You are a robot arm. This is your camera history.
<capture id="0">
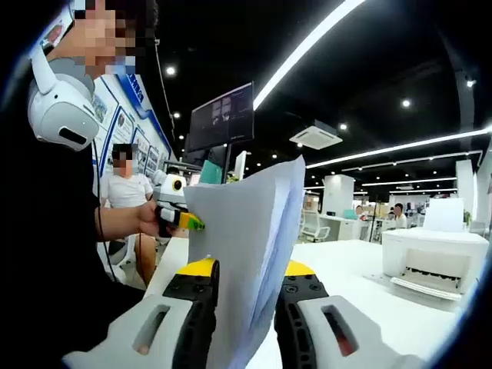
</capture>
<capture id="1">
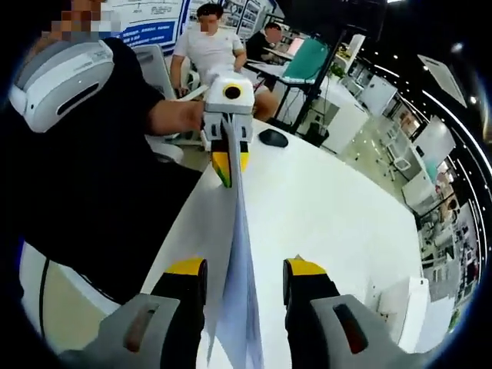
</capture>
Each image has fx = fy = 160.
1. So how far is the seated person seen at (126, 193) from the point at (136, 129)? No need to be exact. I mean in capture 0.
Approximately 1.8 m.
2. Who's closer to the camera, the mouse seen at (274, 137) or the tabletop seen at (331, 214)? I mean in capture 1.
Going with the tabletop.
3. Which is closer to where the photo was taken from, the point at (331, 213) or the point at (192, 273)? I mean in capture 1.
Going with the point at (192, 273).
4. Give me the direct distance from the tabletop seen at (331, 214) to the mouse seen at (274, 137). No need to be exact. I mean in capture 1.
I get 0.3 m.
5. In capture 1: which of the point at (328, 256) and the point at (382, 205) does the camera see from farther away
The point at (382, 205) is further away.
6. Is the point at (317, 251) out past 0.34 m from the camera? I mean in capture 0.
yes
